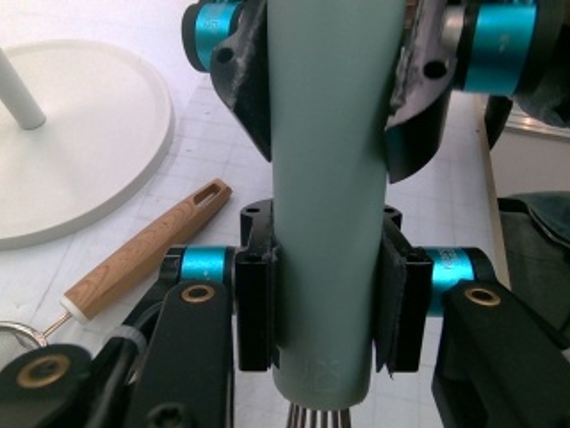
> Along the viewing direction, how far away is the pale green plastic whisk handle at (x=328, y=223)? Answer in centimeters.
7.8 cm.
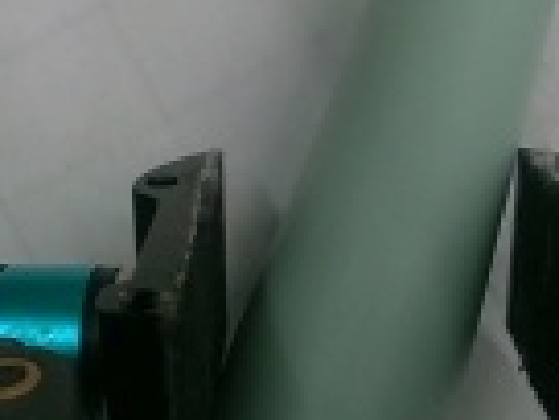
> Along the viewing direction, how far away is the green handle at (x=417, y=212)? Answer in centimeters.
8.1 cm.
